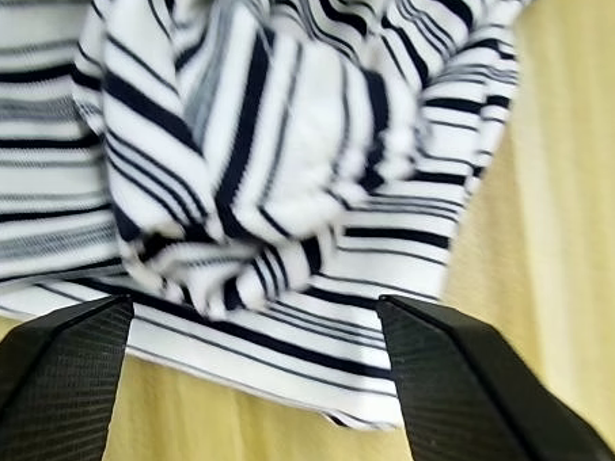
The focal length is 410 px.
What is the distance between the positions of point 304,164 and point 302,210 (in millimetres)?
12

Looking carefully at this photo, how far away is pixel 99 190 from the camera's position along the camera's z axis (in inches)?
4.89

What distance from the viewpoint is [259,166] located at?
111 millimetres

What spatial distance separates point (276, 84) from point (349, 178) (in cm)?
3.5

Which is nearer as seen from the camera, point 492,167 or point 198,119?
point 198,119

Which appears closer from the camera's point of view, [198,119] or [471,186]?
[198,119]

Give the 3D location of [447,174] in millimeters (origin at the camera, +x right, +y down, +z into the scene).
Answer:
(44, -17, 140)

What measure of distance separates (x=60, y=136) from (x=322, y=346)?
106mm

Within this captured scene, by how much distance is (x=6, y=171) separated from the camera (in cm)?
12.3

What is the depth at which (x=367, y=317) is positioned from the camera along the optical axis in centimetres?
13.0

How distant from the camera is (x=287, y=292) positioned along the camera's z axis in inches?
4.97

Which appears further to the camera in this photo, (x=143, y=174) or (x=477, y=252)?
(x=477, y=252)

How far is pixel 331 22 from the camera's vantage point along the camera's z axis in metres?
0.145

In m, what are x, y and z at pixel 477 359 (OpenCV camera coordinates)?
(0.026, 0.020, 0.065)

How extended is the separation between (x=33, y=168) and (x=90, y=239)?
0.030 metres

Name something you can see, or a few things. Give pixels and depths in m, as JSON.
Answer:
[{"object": "T-shirt", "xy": [235, 107], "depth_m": 0.111}]

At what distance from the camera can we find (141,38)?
0.107 m

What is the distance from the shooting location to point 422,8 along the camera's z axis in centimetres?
14.7
